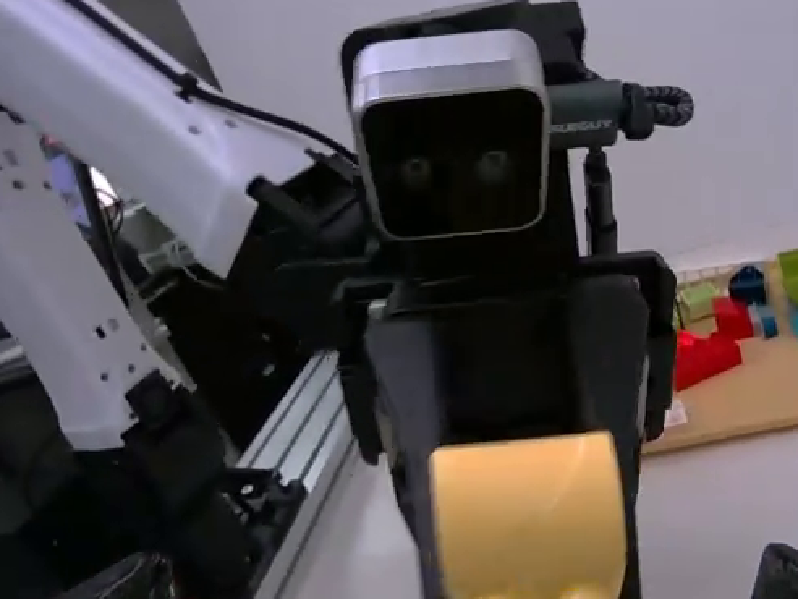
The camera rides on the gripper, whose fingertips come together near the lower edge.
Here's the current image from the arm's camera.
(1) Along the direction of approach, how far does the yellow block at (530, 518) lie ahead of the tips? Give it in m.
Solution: 0.02 m.
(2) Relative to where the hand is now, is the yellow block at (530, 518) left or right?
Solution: Right.
